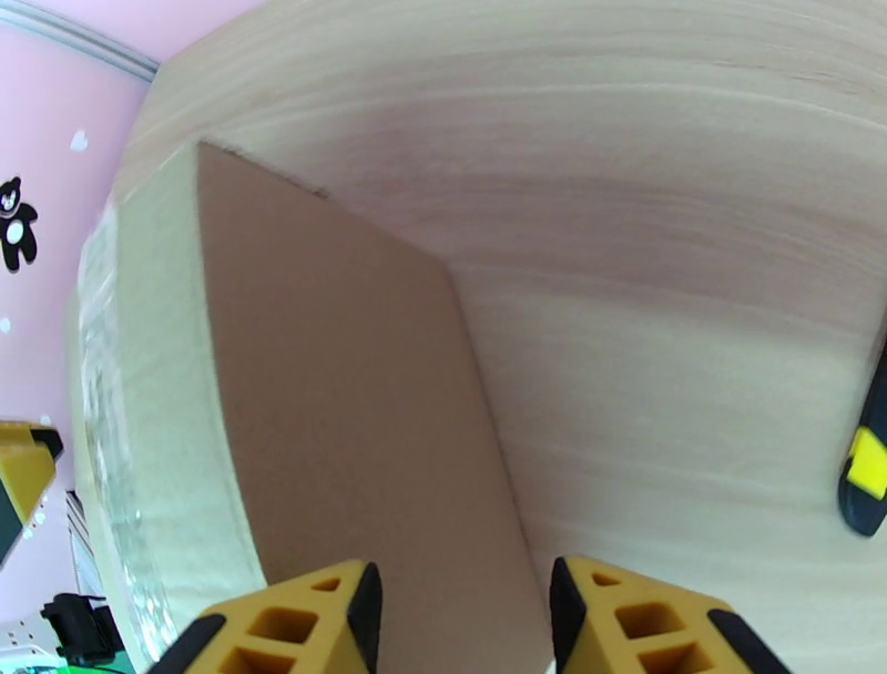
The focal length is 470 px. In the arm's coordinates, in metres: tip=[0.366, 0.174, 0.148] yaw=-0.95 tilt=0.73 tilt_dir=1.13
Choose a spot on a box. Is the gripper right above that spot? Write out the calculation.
Box: at (333, 410)
Going straight down, the gripper lands at: (578, 485)
Offset right in the image ~ -0.052 m
Offset up in the image ~ 0.037 m
Image right, in the arm's axes = (cos(yaw), sin(yaw)) = (cos(-0.95), sin(-0.95)) = (0.582, -0.813)
Image up, in the arm's axes = (-sin(yaw), cos(yaw)) = (0.813, 0.582)
Move = offset right * image right + offset up * image up = -0.052 * (0.582, -0.813) + 0.037 * (0.813, 0.582) = (0.000, 0.064) m
Goal = tip + move = (0.366, 0.174) + (0.000, 0.064) = (0.366, 0.238) m
Distance to move = sqrt(0.000**2 + 0.064**2) = 0.064 m
Lined up (within 0.02 m)? 0.064 >= 0.02, so no
